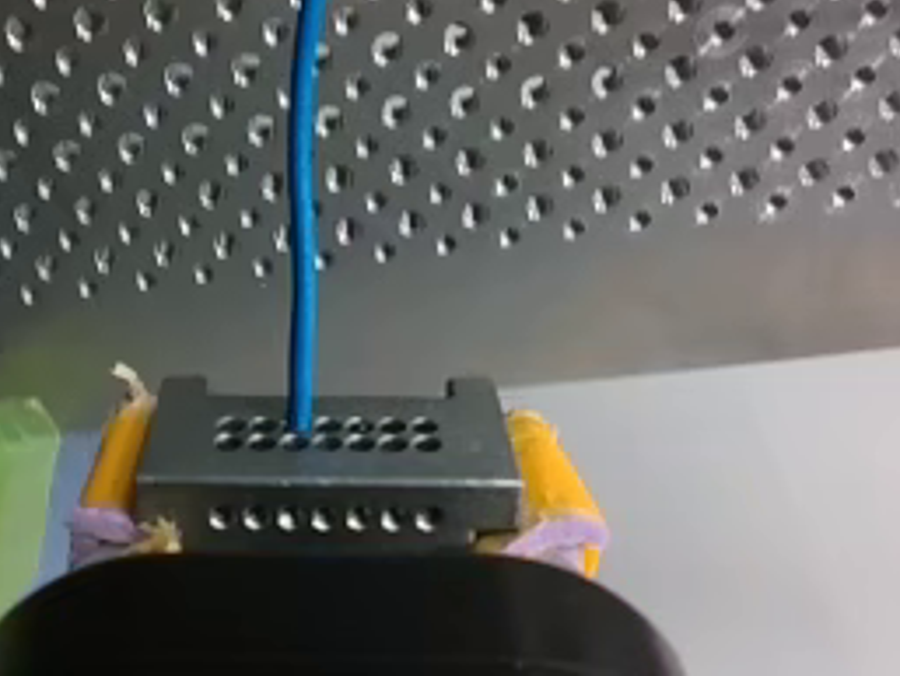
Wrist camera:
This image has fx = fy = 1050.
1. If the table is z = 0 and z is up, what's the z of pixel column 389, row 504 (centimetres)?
19.7 cm
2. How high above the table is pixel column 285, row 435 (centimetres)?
18.9 cm
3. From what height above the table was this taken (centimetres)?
26.3 cm
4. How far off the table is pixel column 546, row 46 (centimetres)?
0.0 cm
